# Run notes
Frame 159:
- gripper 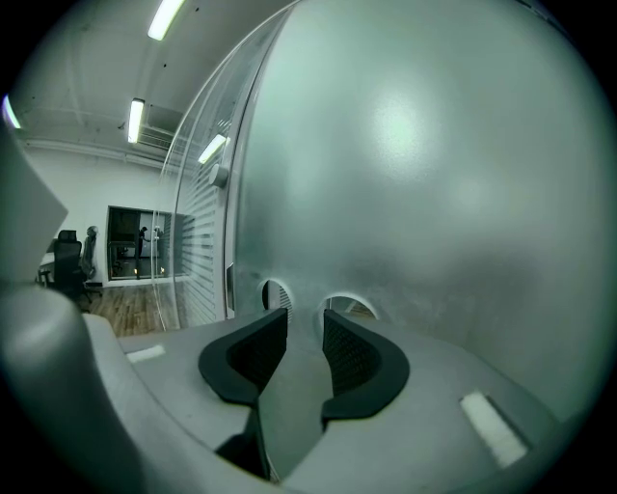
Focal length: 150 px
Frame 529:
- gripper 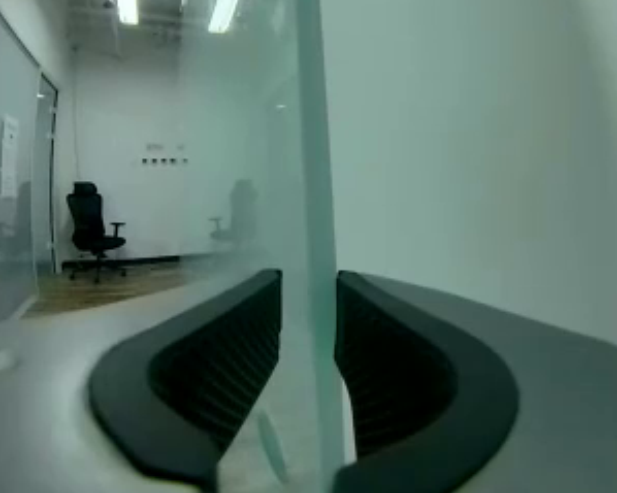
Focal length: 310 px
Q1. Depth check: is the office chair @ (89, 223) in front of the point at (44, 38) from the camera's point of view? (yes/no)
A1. No.

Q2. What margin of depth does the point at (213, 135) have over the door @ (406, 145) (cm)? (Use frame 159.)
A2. Around 17.8 centimeters.

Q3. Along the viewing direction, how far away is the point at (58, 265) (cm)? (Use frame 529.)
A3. Around 299.4 centimeters.

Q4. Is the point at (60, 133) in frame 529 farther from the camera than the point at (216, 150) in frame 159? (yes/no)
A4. Yes.

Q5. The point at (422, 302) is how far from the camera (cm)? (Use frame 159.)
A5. Around 6.4 centimeters.

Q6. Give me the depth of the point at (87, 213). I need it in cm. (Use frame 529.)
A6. Around 293.9 centimeters.

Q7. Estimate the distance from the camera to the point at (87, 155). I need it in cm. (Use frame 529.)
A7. Around 301.6 centimeters.

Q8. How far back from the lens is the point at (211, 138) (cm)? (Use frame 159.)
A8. Around 25.2 centimeters.

